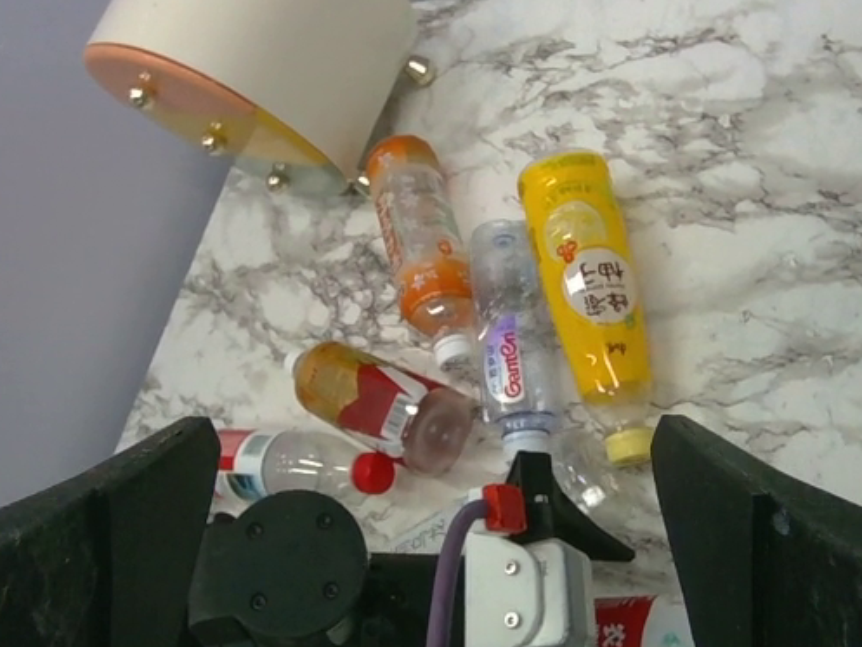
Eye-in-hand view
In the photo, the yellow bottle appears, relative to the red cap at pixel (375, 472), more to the right.
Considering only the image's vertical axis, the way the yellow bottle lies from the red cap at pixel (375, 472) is up.
